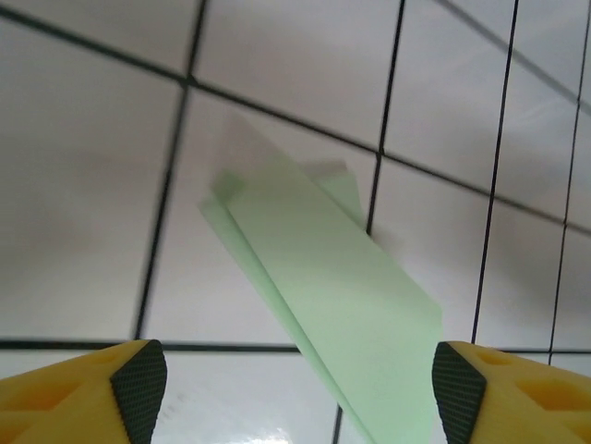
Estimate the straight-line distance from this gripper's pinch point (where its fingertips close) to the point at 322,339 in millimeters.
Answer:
82

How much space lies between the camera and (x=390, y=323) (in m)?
0.19

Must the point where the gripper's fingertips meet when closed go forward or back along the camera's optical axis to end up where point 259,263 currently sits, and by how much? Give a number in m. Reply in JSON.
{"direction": "forward", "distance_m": 0.061}

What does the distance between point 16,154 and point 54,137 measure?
0.01m

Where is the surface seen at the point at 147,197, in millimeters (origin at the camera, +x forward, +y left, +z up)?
(132, 53, 10)

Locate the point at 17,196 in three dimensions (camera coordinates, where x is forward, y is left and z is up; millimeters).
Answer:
(113, 87, 9)

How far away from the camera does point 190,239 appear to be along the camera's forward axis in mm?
140

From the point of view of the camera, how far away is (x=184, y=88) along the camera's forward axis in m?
0.14

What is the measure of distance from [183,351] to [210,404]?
1.02 inches

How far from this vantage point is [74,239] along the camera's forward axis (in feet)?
0.40

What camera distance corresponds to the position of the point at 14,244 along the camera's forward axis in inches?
4.45

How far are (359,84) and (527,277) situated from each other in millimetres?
190

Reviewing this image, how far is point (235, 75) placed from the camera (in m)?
0.15

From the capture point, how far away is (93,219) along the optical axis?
0.12 m

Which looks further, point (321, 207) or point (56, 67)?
point (321, 207)

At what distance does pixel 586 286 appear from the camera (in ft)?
1.01

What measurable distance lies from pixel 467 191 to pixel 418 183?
0.144 ft

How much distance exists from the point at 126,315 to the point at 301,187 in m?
0.09

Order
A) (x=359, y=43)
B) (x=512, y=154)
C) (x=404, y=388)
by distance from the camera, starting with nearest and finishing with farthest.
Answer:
(x=359, y=43)
(x=404, y=388)
(x=512, y=154)

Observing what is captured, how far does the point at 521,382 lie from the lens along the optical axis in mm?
69

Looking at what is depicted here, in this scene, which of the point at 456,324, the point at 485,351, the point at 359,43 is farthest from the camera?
the point at 456,324

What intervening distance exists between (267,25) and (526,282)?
0.24m

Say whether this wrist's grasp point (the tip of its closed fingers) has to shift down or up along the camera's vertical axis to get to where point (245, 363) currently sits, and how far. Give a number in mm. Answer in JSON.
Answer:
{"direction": "down", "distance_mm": 24}

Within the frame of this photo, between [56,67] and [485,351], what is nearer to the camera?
[485,351]

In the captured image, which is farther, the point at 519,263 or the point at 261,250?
the point at 519,263

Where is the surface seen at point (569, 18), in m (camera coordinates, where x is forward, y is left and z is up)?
(0.282, -0.214, 0.160)

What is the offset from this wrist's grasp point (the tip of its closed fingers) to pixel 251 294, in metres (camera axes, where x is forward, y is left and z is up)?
(0.060, 0.019, 0.005)
